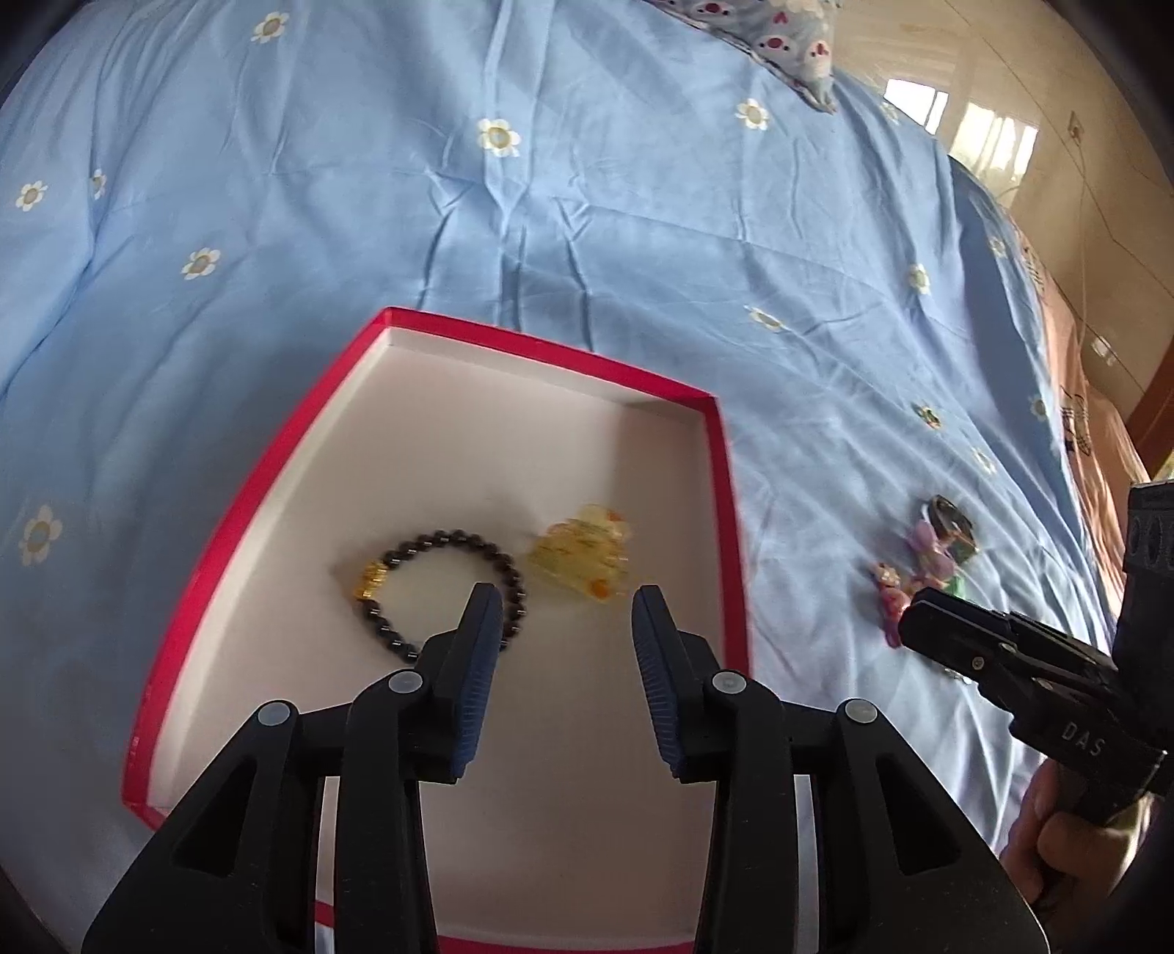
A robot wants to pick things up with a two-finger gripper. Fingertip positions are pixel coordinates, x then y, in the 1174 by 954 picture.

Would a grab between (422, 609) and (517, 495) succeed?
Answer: No

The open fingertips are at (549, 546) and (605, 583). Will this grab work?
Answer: No

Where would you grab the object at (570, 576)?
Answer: [[525, 525], [642, 583]]

